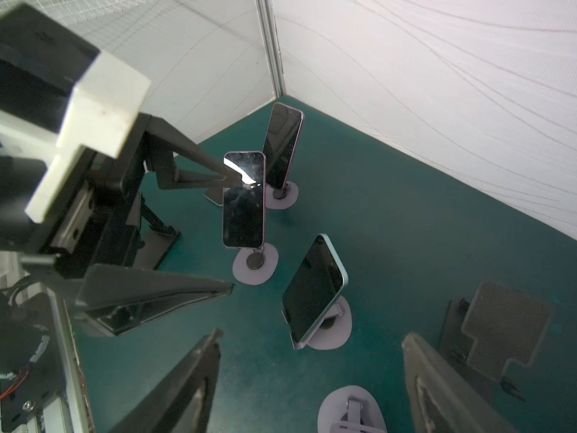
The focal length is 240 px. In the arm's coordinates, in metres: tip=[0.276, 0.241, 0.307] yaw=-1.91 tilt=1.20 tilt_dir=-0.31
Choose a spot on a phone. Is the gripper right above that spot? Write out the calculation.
Phone: at (244, 199)
Where the gripper would land: (326, 413)
Gap right in the image: about -0.117 m
Gap up in the image: about 0.249 m
Image right, in the arm's axes = (cos(yaw), sin(yaw)) = (cos(-1.91), sin(-1.91)) = (-0.333, -0.943)
Image up, in the arm's axes = (-sin(yaw), cos(yaw)) = (0.943, -0.333)
Move = gap right * image right + gap up * image up = -0.117 * (-0.333, -0.943) + 0.249 * (0.943, -0.333) = (0.274, 0.027) m
New position = tip + move = (0.276, 0.241) + (0.274, 0.027) = (0.550, 0.268) m
Length of the move = sqrt(0.274^2 + 0.027^2) = 0.275 m
Lined up (within 0.02 m)? 0.275 >= 0.02, so no
